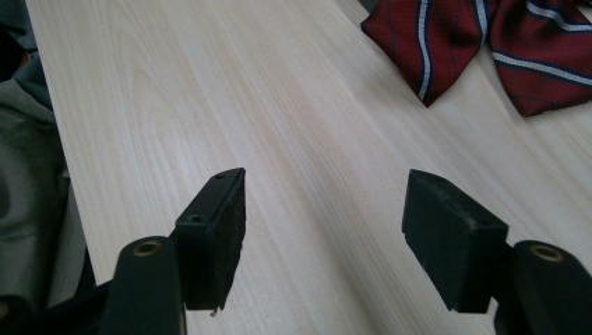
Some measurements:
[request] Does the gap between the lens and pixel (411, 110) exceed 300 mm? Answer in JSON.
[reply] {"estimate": false}
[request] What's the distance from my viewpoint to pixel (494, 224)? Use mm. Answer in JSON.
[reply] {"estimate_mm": 67}
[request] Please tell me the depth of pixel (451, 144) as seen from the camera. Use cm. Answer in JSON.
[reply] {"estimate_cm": 17}
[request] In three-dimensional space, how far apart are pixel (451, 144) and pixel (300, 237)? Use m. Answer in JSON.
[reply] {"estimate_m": 0.10}
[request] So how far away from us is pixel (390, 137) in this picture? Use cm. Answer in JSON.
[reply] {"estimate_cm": 17}
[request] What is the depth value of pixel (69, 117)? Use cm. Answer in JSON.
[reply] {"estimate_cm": 22}
